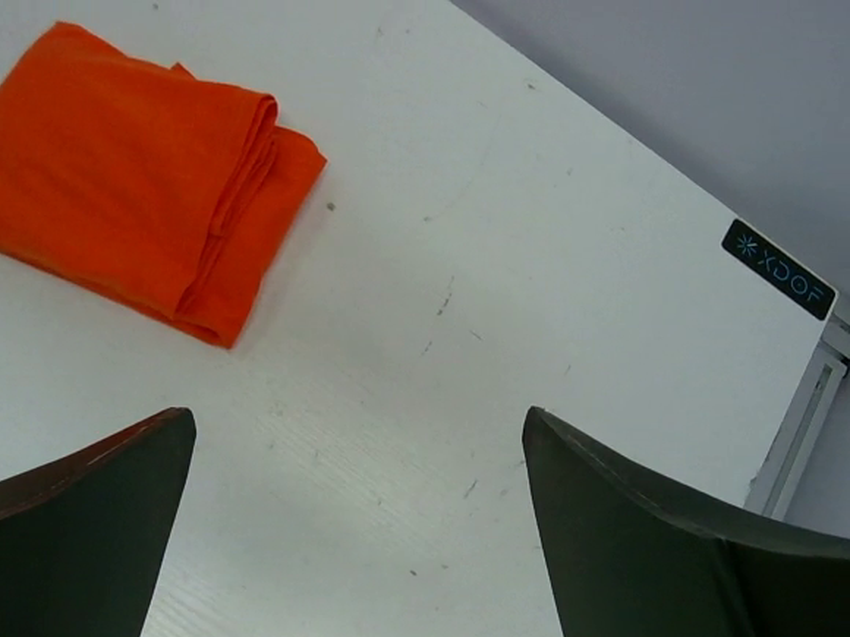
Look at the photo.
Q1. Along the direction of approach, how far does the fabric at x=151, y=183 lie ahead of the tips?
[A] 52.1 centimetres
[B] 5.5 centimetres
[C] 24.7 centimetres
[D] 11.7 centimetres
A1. [C] 24.7 centimetres

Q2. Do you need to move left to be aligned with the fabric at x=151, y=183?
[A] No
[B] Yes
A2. [B] Yes

